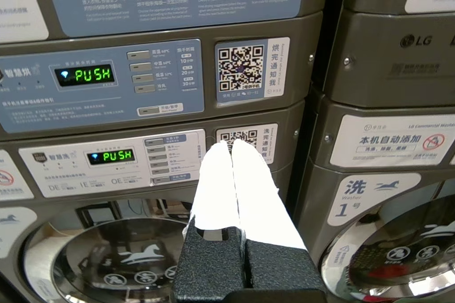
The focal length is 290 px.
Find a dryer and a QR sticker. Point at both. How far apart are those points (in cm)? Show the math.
Dryer: pixel (393, 222), depth ≈ 63.6 cm
QR sticker: pixel (240, 59), depth ≈ 38.7 cm
Gap in the image plane ≈ 45.4 cm
Depth gap = 63.6 − 38.7 = 24.9 cm
Distance = √(gap in the image plane² + depth gap²) = √(45.4² + 24.9²) = 51.8 cm
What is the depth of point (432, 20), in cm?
36.0
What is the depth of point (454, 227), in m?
0.682
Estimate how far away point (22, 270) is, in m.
0.637
